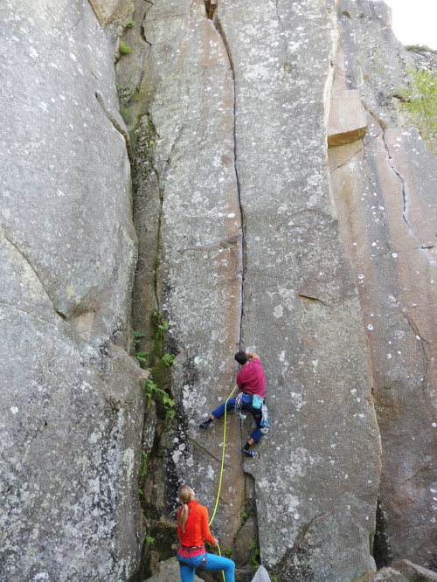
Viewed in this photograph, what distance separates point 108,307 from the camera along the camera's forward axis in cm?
690

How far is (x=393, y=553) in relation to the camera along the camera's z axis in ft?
20.7

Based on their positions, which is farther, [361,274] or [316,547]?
[361,274]

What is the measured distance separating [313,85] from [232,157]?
79.0 inches

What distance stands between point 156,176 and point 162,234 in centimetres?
120

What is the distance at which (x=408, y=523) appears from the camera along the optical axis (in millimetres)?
6422

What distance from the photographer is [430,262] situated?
298 inches

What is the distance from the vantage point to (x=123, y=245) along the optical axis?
7.54m

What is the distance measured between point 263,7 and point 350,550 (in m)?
9.63

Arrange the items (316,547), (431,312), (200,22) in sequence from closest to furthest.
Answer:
(316,547)
(431,312)
(200,22)

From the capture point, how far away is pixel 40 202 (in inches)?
245

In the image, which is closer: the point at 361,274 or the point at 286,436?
the point at 286,436

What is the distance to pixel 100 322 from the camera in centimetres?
671

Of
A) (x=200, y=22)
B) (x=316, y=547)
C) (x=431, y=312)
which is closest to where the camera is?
(x=316, y=547)

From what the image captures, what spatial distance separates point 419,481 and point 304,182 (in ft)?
15.5

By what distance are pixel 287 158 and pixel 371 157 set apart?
1587mm

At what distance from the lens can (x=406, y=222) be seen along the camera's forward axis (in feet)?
26.0

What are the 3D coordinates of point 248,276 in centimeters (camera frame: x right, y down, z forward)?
(46, -22, 754)

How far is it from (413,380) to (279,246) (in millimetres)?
2778

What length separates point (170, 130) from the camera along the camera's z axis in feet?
29.6

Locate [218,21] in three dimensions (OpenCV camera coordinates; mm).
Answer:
(9, -5455, 9914)

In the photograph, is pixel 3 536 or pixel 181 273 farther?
pixel 181 273

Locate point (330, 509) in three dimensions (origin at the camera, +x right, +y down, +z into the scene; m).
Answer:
(1.40, 2.71, 6.10)
